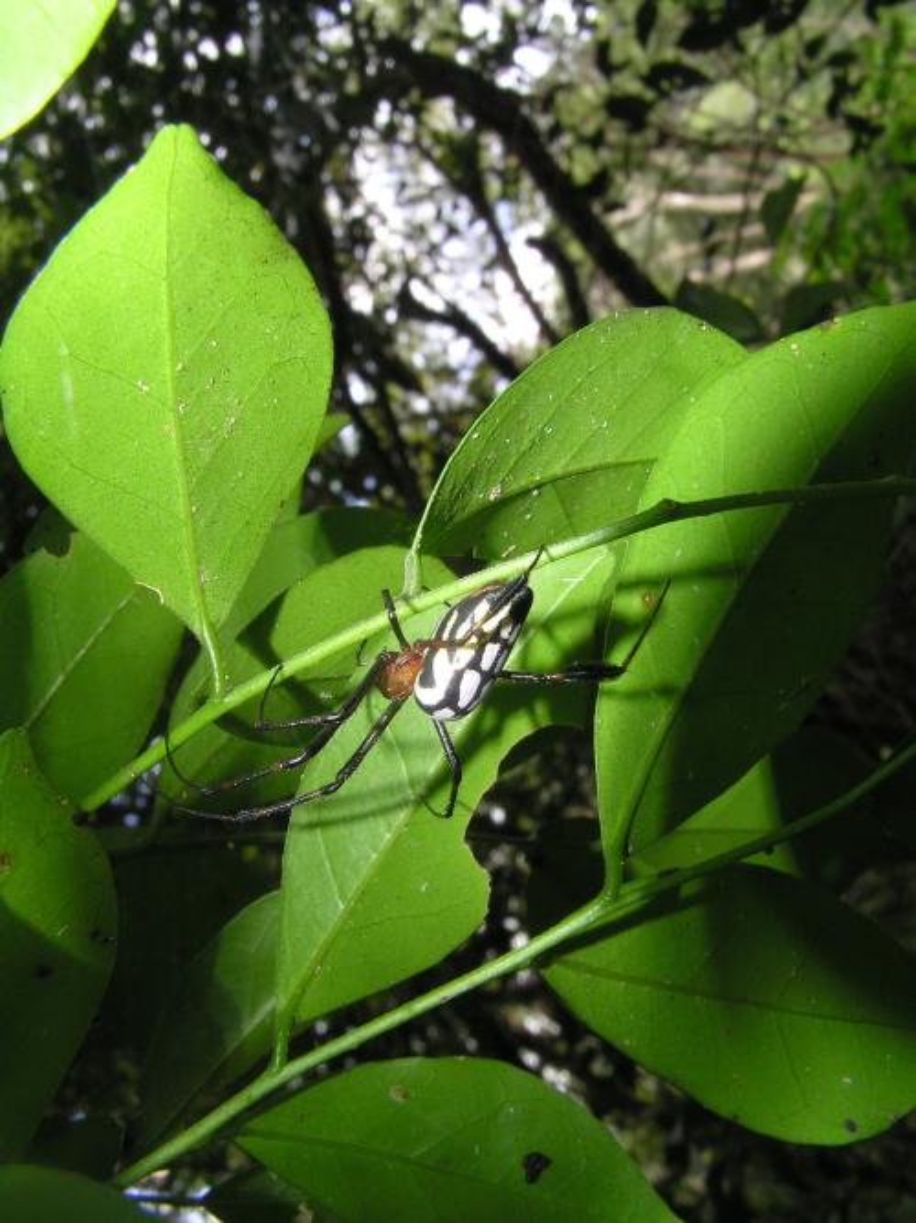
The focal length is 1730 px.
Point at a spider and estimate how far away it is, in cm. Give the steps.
Location: (427, 681)
Opposite edges: (178, 810), (665, 586)
Size in the image = √((665 − 178)² + (810 − 586)²) = 536 px
Actual size ≈ 5.4 cm
Distance = focal length × actual size / size in the image = 1730 × 5.4 / 536 = 17.4 cm
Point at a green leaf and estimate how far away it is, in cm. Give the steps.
Location: (394, 828)
Opposite edges: (281, 1026), (599, 550)
Size in the image = √((599 − 281)² + (1026 − 550)²) = 572 px
Actual size ≈ 5.4 cm
Distance = focal length × actual size / size in the image = 1730 × 5.4 / 572 = 16.3 cm
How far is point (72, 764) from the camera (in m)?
0.174
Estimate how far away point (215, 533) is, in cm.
15.8
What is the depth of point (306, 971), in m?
0.160
